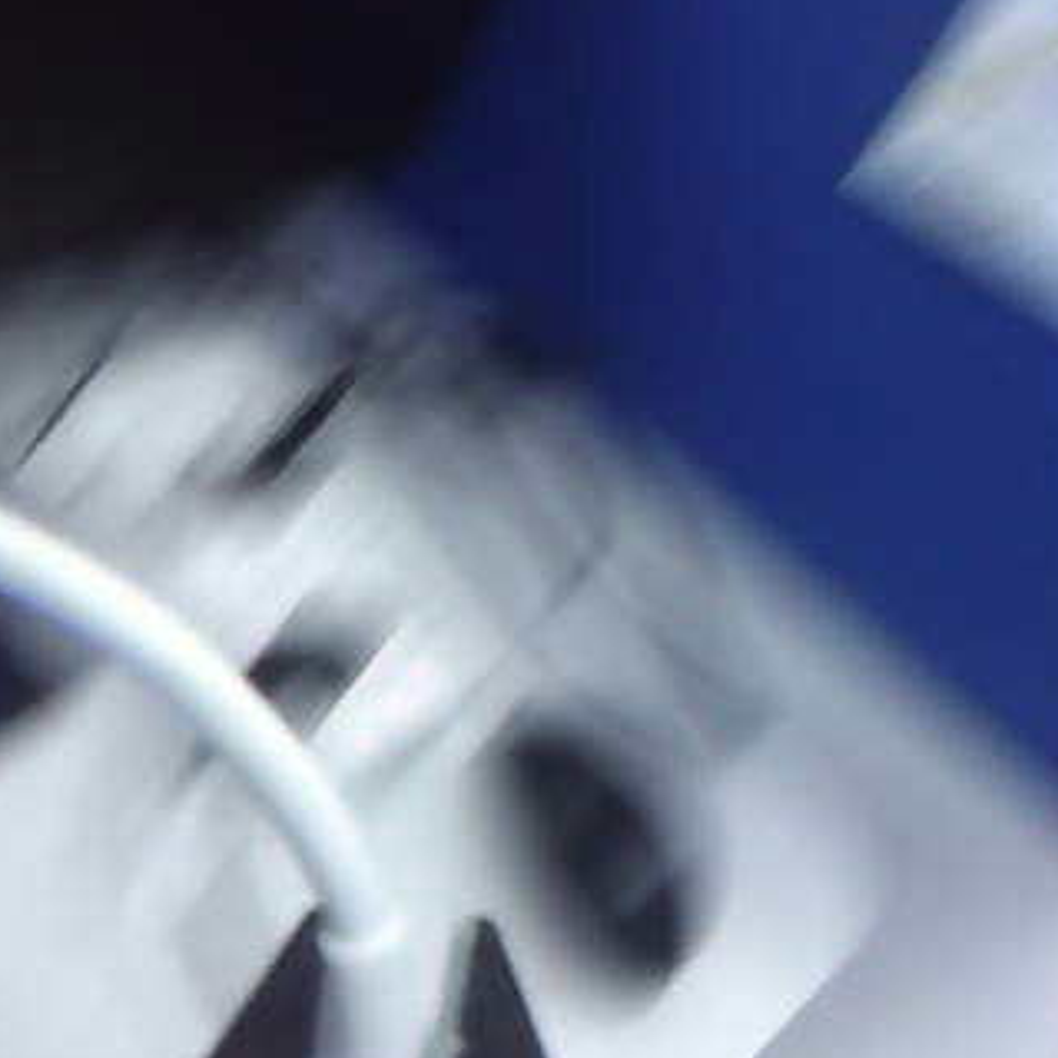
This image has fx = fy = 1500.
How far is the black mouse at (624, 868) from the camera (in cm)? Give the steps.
Real size ≈ 10.4 cm
Opposite edges: (527, 727), (683, 953)
Size in the image = sqrt((683 - 527)^2 + (953 - 727)^2) = 275 px
Depth = focal length * real size / size in the image = 1500 * 10.4 / 275 = 56.7 cm
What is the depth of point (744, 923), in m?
0.567
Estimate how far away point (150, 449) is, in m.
0.579
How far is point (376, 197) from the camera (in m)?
0.882
